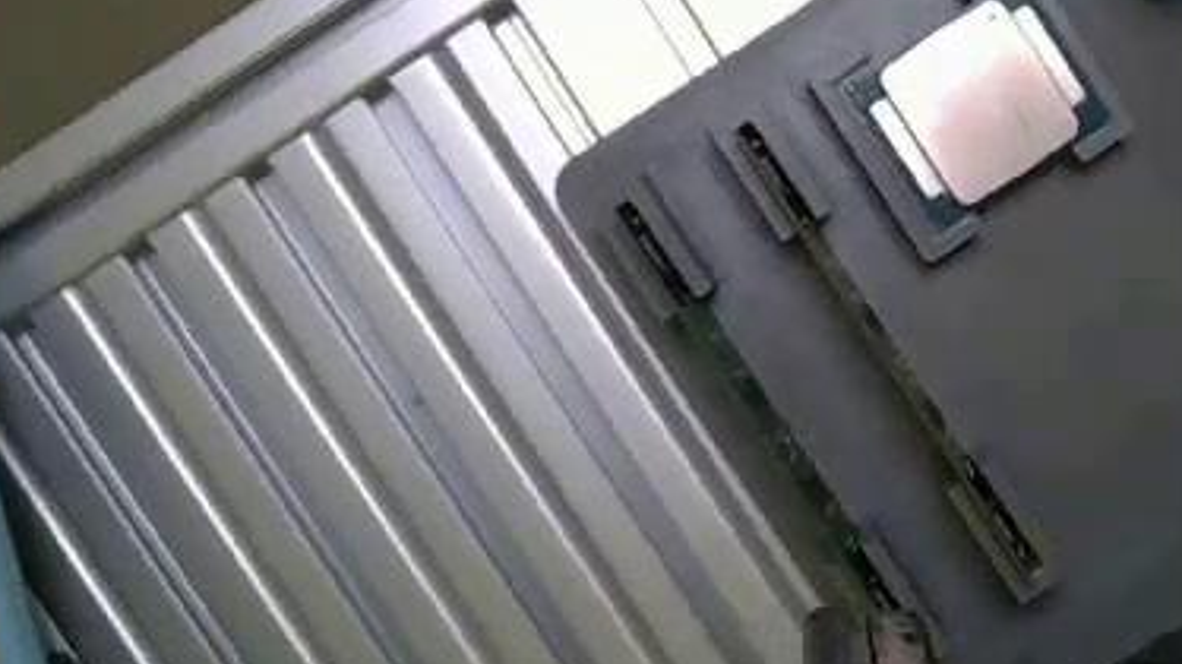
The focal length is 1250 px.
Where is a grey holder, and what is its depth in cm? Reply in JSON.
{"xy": [1145, 343], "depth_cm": 33.2}
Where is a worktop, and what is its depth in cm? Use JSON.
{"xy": [387, 343], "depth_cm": 34.4}
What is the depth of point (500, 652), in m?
0.345
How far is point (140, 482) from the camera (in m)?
0.345
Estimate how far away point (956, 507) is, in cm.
33.4
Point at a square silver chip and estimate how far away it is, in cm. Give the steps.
Pixel: (981, 105)
Opposite edges: (930, 34), (1030, 173)
Size in the image = sqrt((1030 - 930)^2 + (173 - 34)^2) = 171 px
Actual size ≈ 4.3 cm
Distance = focal length * actual size / size in the image = 1250 * 4.3 / 171 = 31.4 cm
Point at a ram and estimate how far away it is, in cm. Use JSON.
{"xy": [892, 358], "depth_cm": 33.1}
